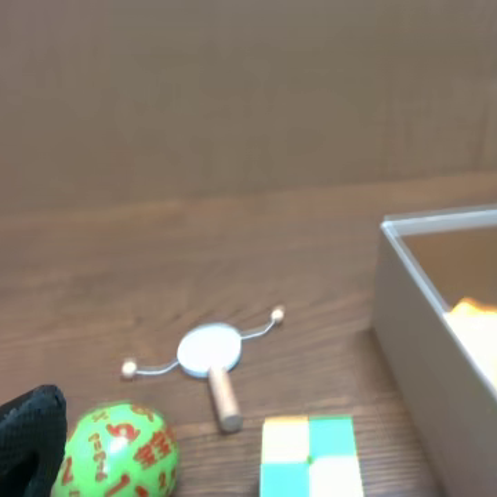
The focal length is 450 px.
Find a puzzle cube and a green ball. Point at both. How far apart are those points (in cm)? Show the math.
Puzzle cube: pixel (309, 468), depth ~ 22.6 cm
Green ball: pixel (123, 453), depth ~ 22.3 cm
Gap across the image ~ 9.4 cm
Depth gap = 22.6 - 22.3 = 0.3 cm
Distance = sqrt(gap across the image**2 + depth gap**2) = sqrt(9.4**2 + 0.3**2) = 9.4 cm
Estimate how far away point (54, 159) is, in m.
0.560
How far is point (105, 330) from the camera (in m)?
0.393
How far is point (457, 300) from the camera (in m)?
0.385
